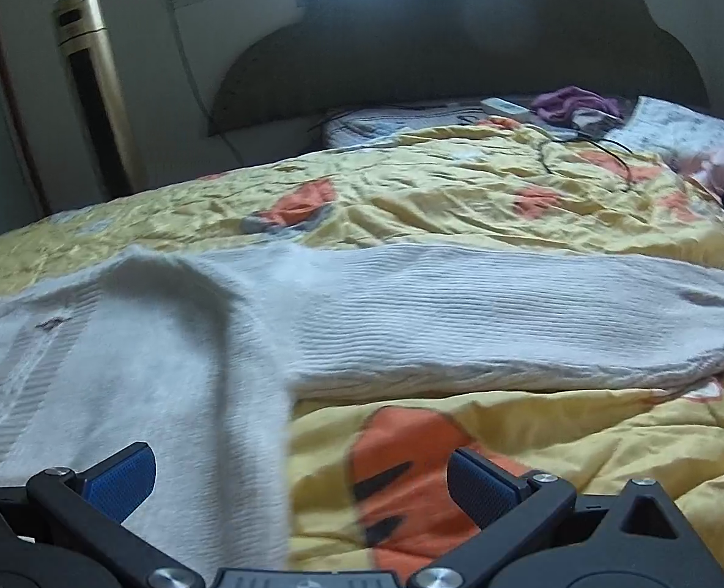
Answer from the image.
Question: Quick one: how much further out is point (140,133) than point (60,352)? Tell me briefly.
Answer: The range offset of point (140,133) beyond point (60,352) is 111.9 cm.

Question: Checking: how far is point (500,426) from point (140,133)? Tell me briefly.
Answer: From point (500,426) to point (140,133) it is 161.5 cm.

Question: Estimate how far point (100,436) lies from point (291,456) in the physical scene. Tell me briefly.
Answer: The segment joining point (291,456) and point (100,436) has a length of 10.7 cm.

Question: Estimate, in the real 3D scene, the distance from point (60,352) to point (189,366). Tell me briefly.
Answer: A string stretched from point (60,352) to point (189,366) would measure 13.9 cm.

Question: Give the depth of point (291,456) relative to the camera. Tell me briefly.
Answer: The distance between the lens and point (291,456) is 19.4 cm.

Question: How much farther off is point (189,366) than point (500,426)? Tell me briefly.
Answer: Relative to point (500,426), point (189,366) is further back by 6.4 cm.

Question: If I'm looking through this camera, how far away is point (100,436)? Tell me briefly.
Answer: In this image, the depth of point (100,436) is roughly 20.3 cm.

Question: What depth would a depth sensor at the camera report for point (540,99)? Tell me briefly.
Answer: Point (540,99) is at a depth of 110.7 cm.

